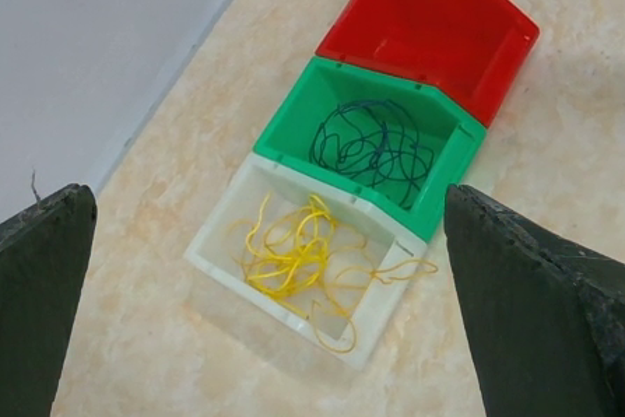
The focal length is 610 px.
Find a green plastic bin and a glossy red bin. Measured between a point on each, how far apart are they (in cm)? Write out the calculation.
Green plastic bin: at (333, 84), depth ~ 62.6 cm
Glossy red bin: at (441, 32), depth ~ 64.8 cm
Offset across the image ~ 13.1 cm
Depth offset = 64.8 - 62.6 = 2.2 cm
Straight-line distance = sqrt(offset across the image**2 + depth offset**2) = sqrt(13.1**2 + 2.2**2) = 13.3 cm
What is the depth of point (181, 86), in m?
0.812
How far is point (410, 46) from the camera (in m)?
0.678
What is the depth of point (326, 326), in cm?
53.7
